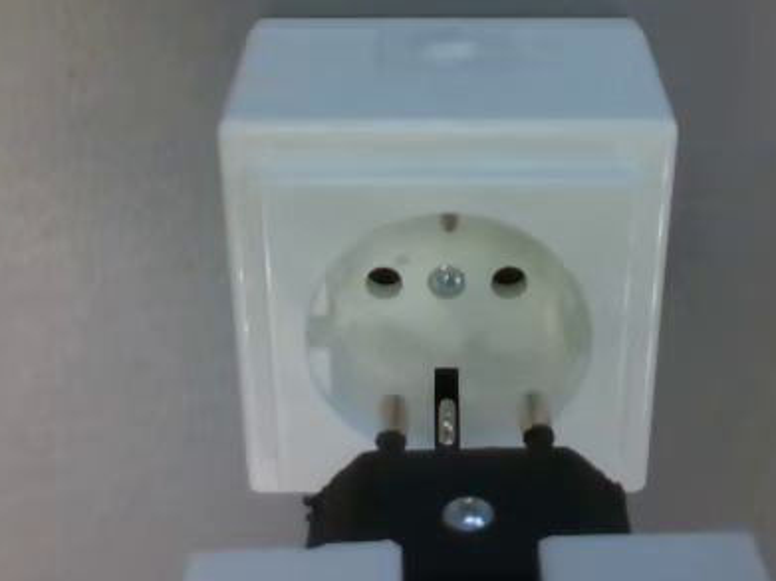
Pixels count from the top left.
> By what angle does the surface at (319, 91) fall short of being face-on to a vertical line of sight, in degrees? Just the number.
88
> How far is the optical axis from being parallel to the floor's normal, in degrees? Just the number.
28
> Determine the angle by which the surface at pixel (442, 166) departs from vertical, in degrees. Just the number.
61
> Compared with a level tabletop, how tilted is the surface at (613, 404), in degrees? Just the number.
3
